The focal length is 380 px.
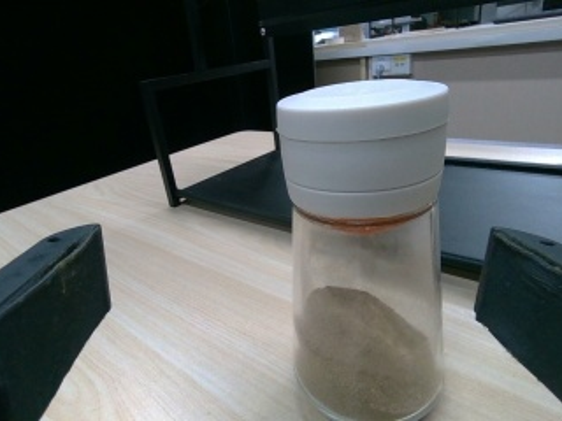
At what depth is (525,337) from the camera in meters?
0.08

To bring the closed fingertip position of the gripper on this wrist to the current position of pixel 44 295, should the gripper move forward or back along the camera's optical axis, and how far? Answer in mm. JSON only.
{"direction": "back", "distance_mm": 47}

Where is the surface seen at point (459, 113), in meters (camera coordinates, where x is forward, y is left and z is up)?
(1.633, -0.736, 0.404)

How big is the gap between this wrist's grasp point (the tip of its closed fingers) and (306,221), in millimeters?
25

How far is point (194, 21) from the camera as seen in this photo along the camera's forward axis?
432 mm

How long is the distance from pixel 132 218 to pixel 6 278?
35.4 centimetres

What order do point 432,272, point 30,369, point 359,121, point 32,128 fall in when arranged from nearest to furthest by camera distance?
point 30,369
point 359,121
point 432,272
point 32,128

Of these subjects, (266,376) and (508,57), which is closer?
(266,376)

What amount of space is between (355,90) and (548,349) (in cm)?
9.3

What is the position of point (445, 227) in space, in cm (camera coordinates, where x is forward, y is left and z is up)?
(29.1, -12.1, -1.2)

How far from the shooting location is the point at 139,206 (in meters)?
0.43

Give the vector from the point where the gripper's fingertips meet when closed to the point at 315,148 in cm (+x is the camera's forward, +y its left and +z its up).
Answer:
(0.5, -1.0, 2.8)

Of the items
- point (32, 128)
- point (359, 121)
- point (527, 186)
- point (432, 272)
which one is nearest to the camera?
point (359, 121)

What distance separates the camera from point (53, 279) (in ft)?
0.22

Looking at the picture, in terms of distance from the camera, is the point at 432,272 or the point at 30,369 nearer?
the point at 30,369

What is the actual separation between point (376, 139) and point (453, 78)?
1.71 meters

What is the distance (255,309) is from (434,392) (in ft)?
0.37

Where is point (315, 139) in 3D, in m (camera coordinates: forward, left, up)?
(0.117, -0.010, 0.021)

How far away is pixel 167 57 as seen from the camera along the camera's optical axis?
4.644ft

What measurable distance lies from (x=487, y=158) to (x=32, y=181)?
3.961 ft

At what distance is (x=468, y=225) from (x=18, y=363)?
29.5 centimetres

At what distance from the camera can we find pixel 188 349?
0.693ft

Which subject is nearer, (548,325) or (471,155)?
(548,325)

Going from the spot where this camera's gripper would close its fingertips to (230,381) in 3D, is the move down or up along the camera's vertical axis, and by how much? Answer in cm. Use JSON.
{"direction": "down", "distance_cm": 7.7}

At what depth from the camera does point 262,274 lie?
27.8 cm

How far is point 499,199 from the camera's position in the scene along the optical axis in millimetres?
325

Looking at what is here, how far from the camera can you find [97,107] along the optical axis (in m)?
1.25
